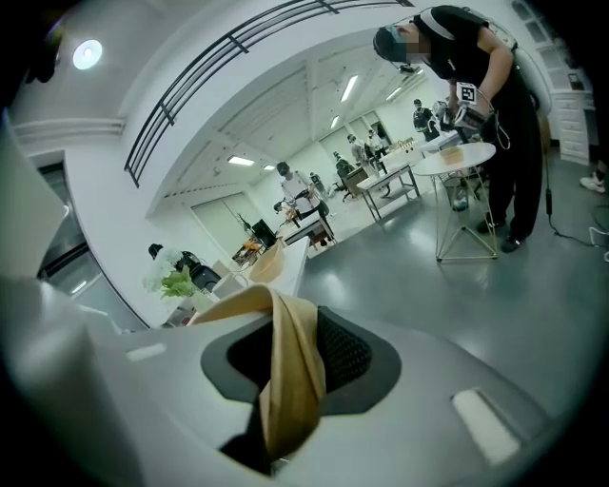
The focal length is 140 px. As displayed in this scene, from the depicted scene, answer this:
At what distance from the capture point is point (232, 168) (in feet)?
12.695

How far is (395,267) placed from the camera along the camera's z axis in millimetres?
1055

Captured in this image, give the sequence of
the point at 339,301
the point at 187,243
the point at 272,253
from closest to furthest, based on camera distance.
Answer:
the point at 272,253 → the point at 339,301 → the point at 187,243

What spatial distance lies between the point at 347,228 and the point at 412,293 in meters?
1.913

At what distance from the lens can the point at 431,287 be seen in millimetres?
719

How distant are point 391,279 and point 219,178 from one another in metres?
4.790

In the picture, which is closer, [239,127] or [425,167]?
[425,167]

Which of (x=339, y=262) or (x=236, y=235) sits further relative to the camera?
(x=236, y=235)

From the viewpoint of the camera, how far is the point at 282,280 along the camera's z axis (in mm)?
404

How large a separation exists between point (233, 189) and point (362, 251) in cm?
548.9

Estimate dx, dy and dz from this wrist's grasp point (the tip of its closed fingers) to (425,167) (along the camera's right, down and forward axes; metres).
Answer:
(0.686, -0.438, 0.513)

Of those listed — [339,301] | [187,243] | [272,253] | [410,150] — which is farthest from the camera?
[410,150]

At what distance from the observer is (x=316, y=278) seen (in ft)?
5.256

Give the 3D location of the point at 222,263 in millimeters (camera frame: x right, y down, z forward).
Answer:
(-1954, 651, 3134)

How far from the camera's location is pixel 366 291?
105.1 cm

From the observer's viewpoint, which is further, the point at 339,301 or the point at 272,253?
the point at 339,301

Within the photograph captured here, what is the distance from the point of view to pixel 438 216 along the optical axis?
1163mm

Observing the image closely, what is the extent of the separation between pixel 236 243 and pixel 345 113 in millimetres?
5981

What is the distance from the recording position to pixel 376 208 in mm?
1749

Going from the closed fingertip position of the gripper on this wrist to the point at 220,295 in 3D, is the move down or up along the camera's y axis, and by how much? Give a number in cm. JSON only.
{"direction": "down", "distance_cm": 12.8}

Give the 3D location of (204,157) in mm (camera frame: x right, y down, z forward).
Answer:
(-2049, -1622, 2382)

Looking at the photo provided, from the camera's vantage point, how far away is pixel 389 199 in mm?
1804

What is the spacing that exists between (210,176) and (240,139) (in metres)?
1.370

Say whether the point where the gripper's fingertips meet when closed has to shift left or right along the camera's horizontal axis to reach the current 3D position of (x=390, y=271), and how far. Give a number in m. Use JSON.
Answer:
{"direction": "right", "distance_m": 0.708}

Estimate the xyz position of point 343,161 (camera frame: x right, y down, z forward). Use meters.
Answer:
(1.165, -2.274, 3.982)

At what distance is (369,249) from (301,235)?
90.6 centimetres

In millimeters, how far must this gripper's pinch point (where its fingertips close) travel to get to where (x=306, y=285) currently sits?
1568
